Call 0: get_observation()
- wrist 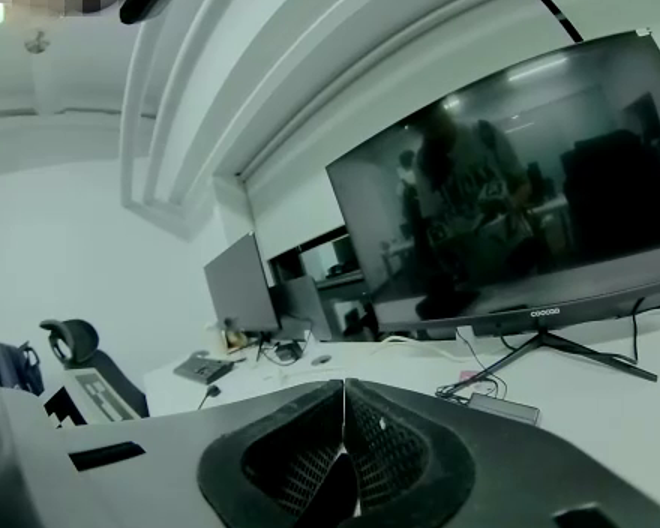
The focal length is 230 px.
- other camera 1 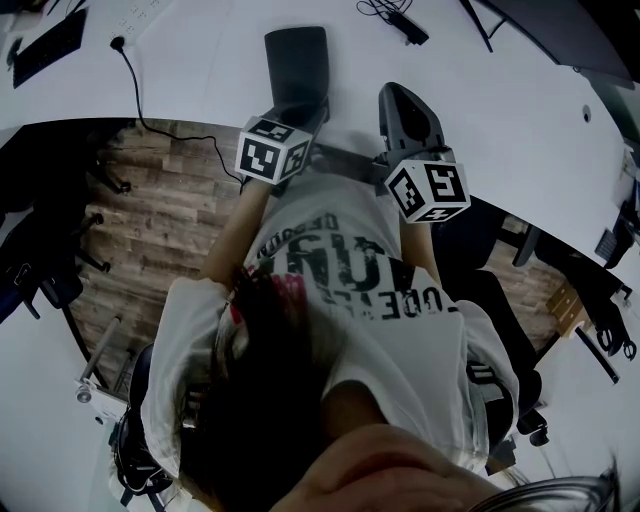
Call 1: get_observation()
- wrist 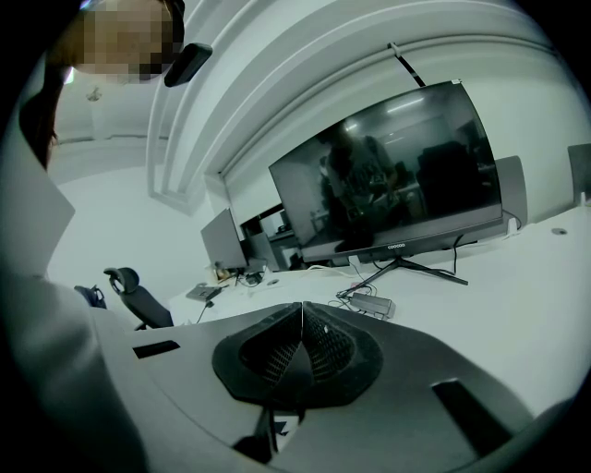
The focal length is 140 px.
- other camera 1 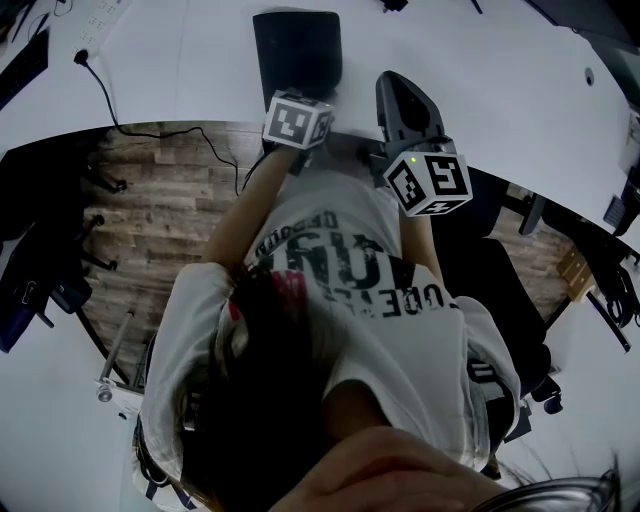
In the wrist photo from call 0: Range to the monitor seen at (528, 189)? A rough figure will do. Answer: 228 mm
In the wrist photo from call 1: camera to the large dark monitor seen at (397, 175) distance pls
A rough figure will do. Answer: 267 mm
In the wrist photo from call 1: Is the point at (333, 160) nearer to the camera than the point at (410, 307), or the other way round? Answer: The point at (410, 307)
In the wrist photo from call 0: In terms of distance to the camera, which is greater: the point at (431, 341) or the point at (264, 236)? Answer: The point at (264, 236)
